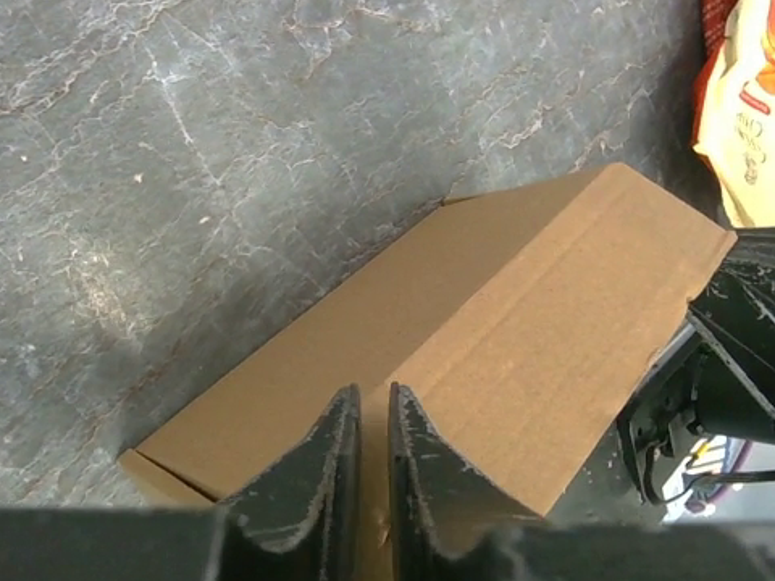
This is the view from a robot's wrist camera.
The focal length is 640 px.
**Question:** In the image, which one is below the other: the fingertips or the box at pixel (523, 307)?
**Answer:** The fingertips

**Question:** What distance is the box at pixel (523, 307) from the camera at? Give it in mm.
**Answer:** Approximately 180 mm

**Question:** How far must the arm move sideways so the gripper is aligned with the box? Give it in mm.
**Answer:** Right: 43 mm

